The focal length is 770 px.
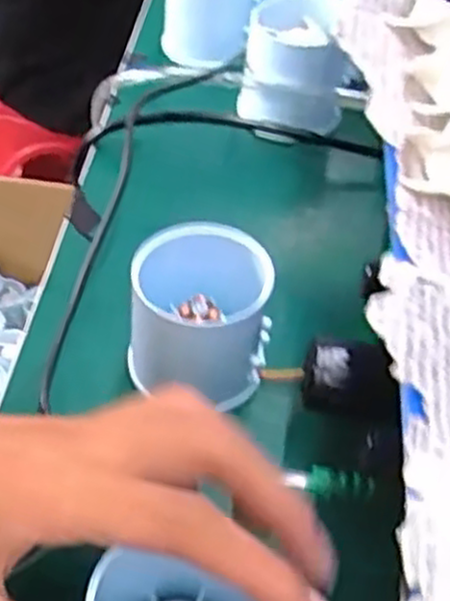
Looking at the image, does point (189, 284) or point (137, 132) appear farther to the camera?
point (137, 132)

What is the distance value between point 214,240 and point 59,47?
0.717 m

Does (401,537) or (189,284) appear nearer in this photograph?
(401,537)

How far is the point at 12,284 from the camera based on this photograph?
38.12 inches

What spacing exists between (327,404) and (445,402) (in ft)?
0.266

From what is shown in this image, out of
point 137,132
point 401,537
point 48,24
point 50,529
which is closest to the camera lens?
point 401,537

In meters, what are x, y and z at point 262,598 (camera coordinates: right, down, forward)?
(0.010, 0.073, 0.183)

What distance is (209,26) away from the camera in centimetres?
46.6

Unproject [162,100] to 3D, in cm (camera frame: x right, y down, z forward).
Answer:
(-3.2, -9.6, 39.7)

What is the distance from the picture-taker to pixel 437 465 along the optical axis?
18.2 cm

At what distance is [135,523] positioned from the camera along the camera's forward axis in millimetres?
184

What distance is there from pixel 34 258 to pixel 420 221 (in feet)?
2.477

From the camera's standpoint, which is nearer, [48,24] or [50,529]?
[50,529]

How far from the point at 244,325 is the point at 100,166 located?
169 millimetres

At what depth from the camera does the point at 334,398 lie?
273mm

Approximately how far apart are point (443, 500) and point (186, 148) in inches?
10.73

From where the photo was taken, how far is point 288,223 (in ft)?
1.301

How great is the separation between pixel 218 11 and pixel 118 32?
50.9 centimetres

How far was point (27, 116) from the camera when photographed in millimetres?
942

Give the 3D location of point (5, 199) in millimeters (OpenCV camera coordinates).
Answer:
(-254, -115, 889)

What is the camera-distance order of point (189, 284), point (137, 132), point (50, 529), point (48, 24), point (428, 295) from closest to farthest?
point (50, 529) → point (428, 295) → point (189, 284) → point (137, 132) → point (48, 24)

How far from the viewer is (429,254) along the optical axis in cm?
23.5

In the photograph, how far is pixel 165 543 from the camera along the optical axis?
18.4cm
